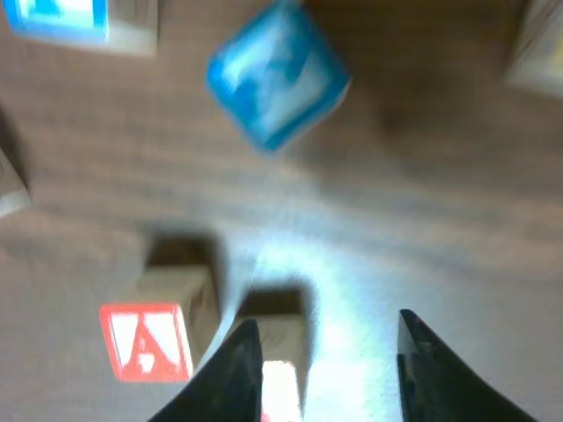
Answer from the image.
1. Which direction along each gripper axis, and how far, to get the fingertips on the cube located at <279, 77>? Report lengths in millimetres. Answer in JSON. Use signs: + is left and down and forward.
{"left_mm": 11, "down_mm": -61, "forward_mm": 36}
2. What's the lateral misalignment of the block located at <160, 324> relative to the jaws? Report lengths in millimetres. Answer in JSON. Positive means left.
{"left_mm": 53}
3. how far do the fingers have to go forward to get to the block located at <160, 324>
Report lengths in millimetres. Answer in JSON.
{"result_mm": 28}
